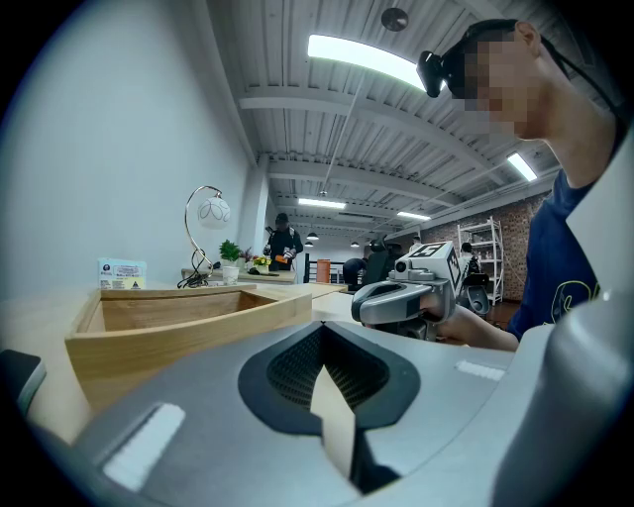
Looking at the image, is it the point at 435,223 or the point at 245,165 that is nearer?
the point at 245,165

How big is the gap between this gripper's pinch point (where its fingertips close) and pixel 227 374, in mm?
84

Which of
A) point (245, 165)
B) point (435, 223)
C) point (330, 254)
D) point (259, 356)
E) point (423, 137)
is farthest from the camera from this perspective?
point (330, 254)

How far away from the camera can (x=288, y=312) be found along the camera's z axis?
9.24 inches

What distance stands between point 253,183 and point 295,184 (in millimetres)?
1303

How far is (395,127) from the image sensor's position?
1.435 metres

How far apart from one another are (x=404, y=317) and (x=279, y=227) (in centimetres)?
173.5

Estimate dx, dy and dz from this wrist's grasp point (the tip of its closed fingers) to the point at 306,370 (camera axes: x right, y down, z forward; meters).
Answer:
(-0.014, 0.006, -0.046)

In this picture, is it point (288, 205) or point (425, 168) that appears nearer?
point (425, 168)

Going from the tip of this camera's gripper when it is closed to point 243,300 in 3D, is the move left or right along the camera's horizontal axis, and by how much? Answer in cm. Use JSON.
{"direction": "left", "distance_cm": 18.2}

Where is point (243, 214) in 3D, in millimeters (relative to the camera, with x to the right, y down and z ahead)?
(-1227, -629, 2260)

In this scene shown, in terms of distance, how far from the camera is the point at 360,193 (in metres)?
3.490

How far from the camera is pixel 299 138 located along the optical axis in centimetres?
202.7

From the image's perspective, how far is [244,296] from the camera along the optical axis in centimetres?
31.8

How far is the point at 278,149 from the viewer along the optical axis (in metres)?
2.318

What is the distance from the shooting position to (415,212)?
3.914 metres

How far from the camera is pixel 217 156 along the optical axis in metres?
1.317

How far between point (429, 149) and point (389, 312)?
9.862ft

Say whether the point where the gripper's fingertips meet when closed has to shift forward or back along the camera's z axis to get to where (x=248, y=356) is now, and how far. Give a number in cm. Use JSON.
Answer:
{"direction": "back", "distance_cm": 6.2}

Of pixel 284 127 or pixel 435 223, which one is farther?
pixel 435 223

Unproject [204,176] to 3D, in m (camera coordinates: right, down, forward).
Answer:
(-1.136, -0.761, 1.191)

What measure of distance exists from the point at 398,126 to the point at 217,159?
2201mm

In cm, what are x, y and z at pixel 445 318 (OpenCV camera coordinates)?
(14.0, 7.3, 12.8)

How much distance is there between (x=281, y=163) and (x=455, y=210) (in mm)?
4515

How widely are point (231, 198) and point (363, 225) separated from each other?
3.938 m

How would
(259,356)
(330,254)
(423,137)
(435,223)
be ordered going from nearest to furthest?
(259,356) < (423,137) < (435,223) < (330,254)

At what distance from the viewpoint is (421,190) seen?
2765mm
